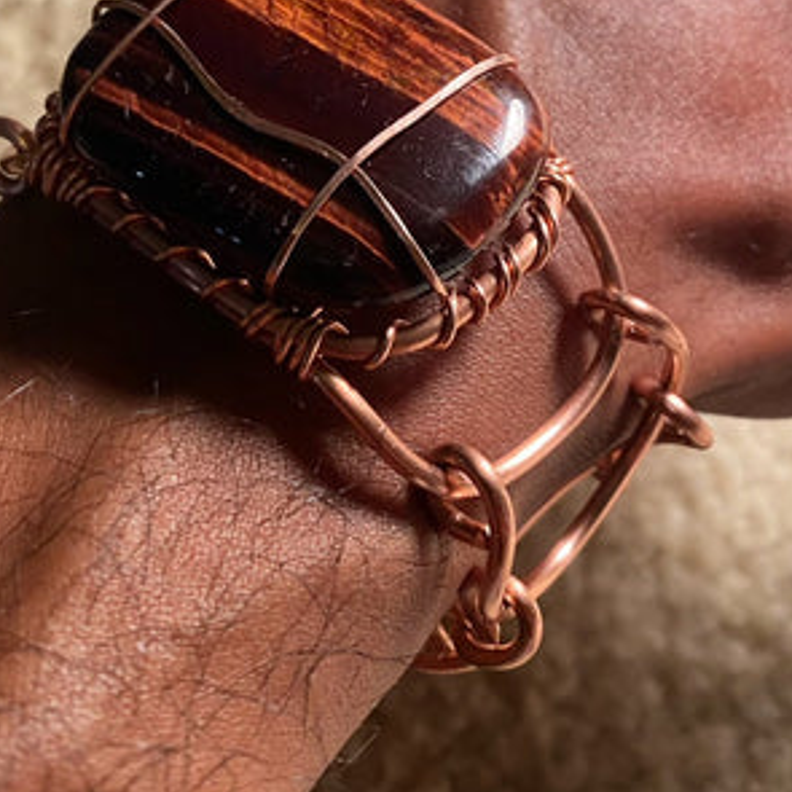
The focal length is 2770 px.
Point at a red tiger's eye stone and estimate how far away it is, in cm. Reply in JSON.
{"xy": [302, 119], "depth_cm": 25.5}
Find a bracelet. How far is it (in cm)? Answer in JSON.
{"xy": [347, 221], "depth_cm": 25.2}
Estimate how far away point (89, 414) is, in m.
0.265
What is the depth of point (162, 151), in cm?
25.8
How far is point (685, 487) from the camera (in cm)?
32.3
